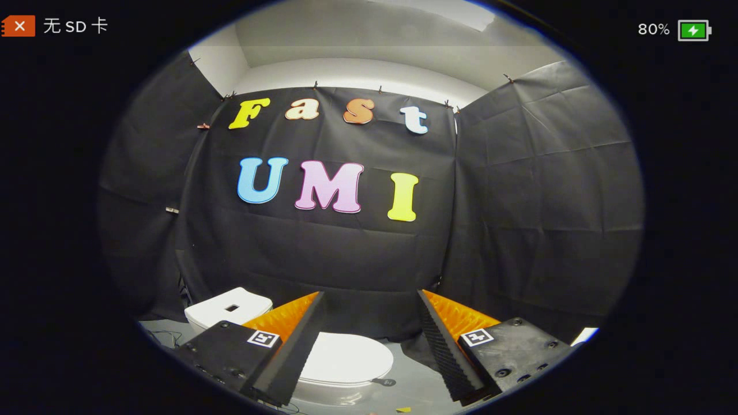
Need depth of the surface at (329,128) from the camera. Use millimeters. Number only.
1064
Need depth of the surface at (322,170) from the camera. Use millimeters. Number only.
1036
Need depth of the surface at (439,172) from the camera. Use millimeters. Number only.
1146
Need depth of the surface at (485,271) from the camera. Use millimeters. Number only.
807
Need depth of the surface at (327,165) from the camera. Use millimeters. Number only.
1045
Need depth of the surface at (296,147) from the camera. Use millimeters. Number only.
1021
